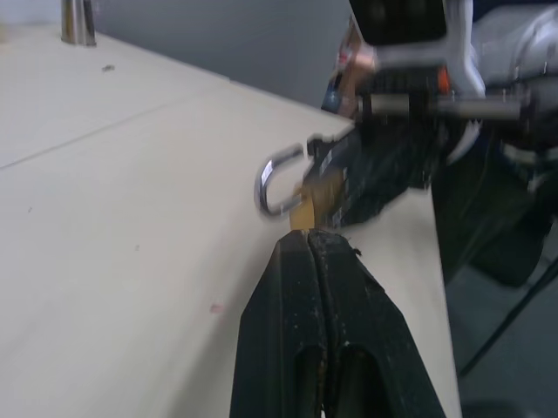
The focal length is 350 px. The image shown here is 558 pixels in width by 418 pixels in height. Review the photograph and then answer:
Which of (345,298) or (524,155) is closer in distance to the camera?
(345,298)

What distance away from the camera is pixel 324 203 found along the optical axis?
0.393 ft

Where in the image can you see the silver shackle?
(271, 181)

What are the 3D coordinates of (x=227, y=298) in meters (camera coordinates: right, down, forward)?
(-0.033, 0.057, 0.222)

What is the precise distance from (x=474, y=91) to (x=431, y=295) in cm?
17.3

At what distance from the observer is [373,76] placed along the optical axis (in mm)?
163

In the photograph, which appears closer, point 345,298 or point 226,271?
point 345,298

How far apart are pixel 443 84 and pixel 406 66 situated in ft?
0.060

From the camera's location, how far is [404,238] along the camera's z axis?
12.97 inches

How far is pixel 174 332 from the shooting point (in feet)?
0.633

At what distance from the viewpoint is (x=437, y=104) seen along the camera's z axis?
154 millimetres

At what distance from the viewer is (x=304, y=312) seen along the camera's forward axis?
2.49 inches

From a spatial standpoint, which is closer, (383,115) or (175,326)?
(383,115)

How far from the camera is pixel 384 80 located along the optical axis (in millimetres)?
156

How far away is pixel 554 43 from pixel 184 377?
288 millimetres

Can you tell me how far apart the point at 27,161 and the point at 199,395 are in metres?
0.249

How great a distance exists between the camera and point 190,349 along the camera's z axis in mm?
187

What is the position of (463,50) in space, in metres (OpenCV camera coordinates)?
(0.080, -0.070, 0.147)
